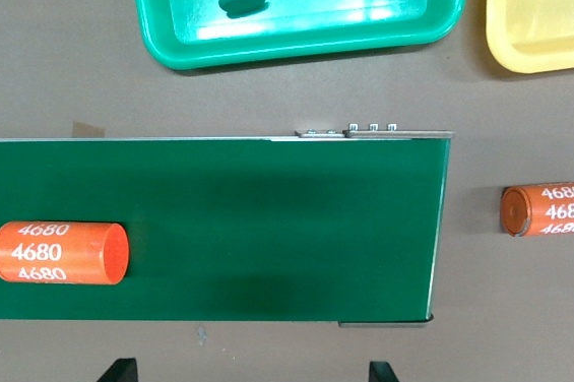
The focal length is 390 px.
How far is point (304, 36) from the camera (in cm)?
32.0
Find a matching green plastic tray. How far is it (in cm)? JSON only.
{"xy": [304, 18], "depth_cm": 32.4}
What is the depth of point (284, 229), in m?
0.305
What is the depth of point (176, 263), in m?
0.314
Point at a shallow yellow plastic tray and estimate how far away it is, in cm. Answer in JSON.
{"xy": [543, 25], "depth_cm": 32.2}
